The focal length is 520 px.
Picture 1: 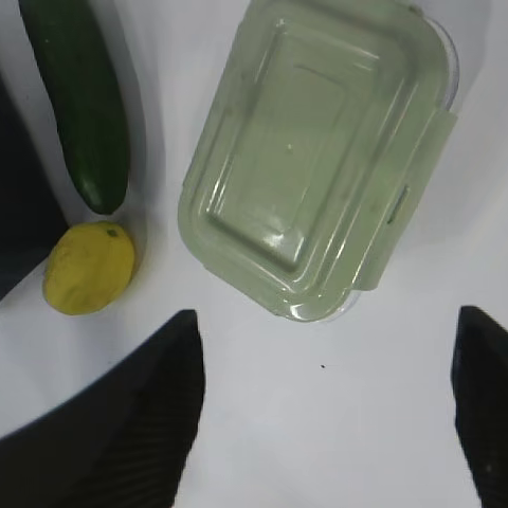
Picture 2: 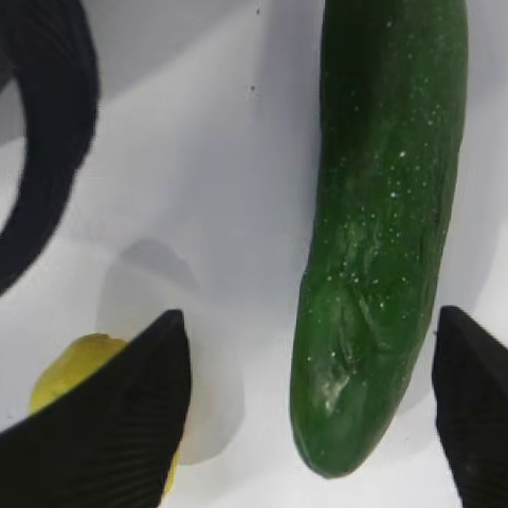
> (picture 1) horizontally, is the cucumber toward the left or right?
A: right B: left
B: left
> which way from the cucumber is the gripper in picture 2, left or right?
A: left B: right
A: left
